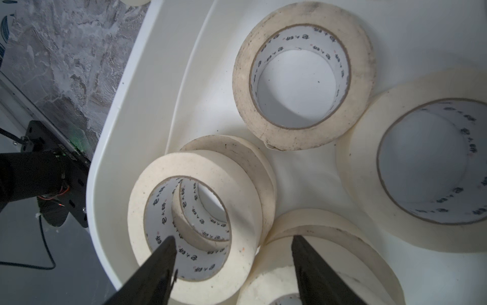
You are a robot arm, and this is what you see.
Q: Must the end effector translate rightward to align with the tape roll at (x=315, y=27)? True or false?
A: true
Q: Robot, how far up or down in your own frame do you need to shift to line up with the tape roll at (x=315, y=27)? In centimeters, please.
A: up: 10.9 centimeters
Q: Along the gripper's forward direction, how far do the fingertips have left to the tape roll at (x=315, y=27)? In centimeters, please.
A: 10.7 centimeters
